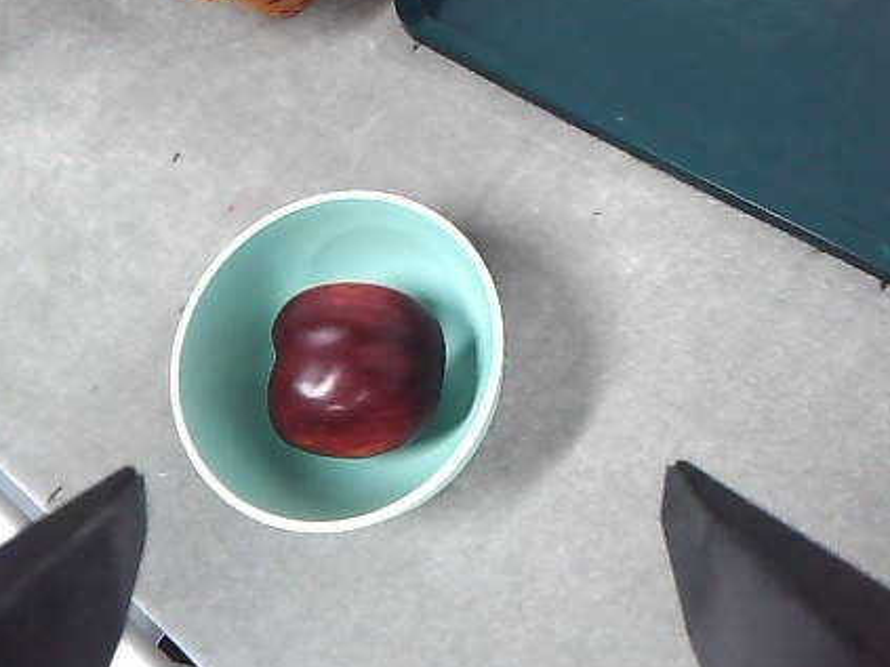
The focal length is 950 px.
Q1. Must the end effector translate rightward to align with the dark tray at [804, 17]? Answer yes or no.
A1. yes

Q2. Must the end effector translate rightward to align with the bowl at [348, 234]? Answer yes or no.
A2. no

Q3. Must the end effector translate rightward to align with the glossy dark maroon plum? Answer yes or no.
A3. no

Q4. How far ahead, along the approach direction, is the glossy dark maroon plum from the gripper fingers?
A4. Roughly 179 mm.

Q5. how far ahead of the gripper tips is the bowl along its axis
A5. I'd say 240 mm.

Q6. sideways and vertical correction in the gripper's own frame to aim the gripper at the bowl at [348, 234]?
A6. Move the gripper 22 mm left and 47 mm down.

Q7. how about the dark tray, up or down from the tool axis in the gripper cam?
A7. Up, in the image.

